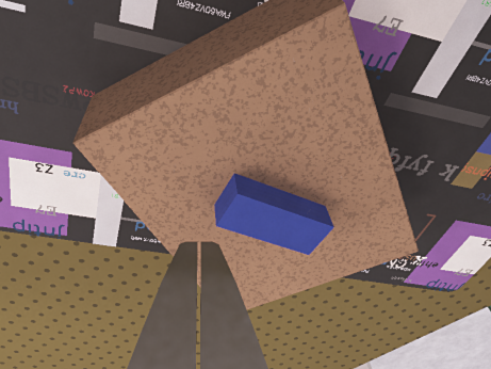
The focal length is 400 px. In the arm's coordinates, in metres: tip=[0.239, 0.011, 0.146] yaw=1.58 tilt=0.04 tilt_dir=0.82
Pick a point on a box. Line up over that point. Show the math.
Box: pixel (263, 127)
Where the gripper would land: (192, 32)
Gap right in the picture: about 0.037 m
Gap up in the picture: about -0.031 m
Picture right, in the arm's axes = (cos(yaw), sin(yaw)) = (cos(1.58), sin(1.58)) = (-0.009, 1.000)
Picture up, in the arm's axes = (-sin(yaw), cos(yaw)) = (-1.000, -0.009)
Move = gap right * picture right + gap up * picture up = 0.037 * (-0.009, 1.000) + (-0.031) * (-1.000, -0.009) = (0.031, 0.037) m
Goal = tip + move = (0.239, 0.011) + (0.031, 0.037) = (0.270, 0.048) m
Distance to move = sqrt(0.031^2 + 0.037^2) = 0.048 m
Lined up already (within 0.02 m)? 0.048 >= 0.02, so no
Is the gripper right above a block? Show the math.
Block: pixel (272, 214)
Where the gripper would land: (192, 32)
Gap right in the picture: about 0.043 m
Gap up in the picture: about -0.076 m
Picture right, in the arm's axes = (cos(yaw), sin(yaw)) = (cos(1.58), sin(1.58)) = (-0.009, 1.000)
Picture up, in the arm's axes = (-sin(yaw), cos(yaw)) = (-1.000, -0.009)
Move = gap right * picture right + gap up * picture up = 0.043 * (-0.009, 1.000) + (-0.076) * (-1.000, -0.009) = (0.076, 0.044) m
Goal = tip + move = (0.239, 0.011) + (0.076, 0.044) = (0.315, 0.055) m
Distance to move = sqrt(0.076^2 + 0.044^2) = 0.088 m
Lined up (within 0.02 m)? 0.088 >= 0.02, so no
